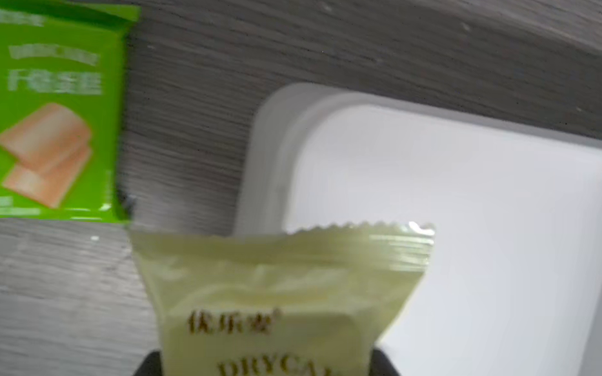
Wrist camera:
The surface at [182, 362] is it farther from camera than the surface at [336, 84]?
nope

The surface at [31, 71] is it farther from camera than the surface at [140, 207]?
nope

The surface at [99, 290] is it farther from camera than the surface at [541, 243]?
nope

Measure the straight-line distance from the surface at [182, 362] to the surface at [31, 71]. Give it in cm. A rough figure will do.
11 cm

